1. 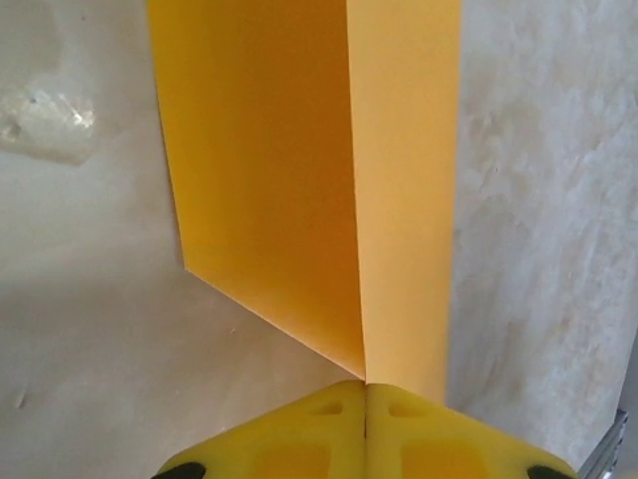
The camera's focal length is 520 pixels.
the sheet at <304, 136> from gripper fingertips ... 5.0 cm
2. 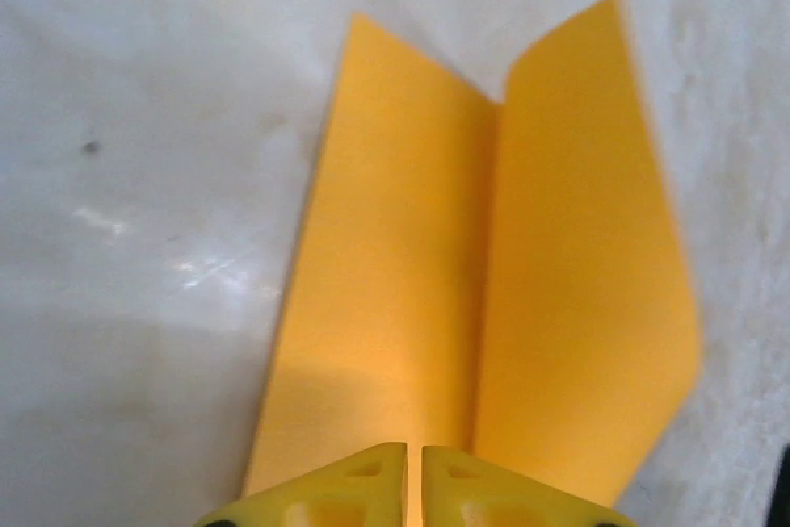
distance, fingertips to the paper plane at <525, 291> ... 4.2 cm
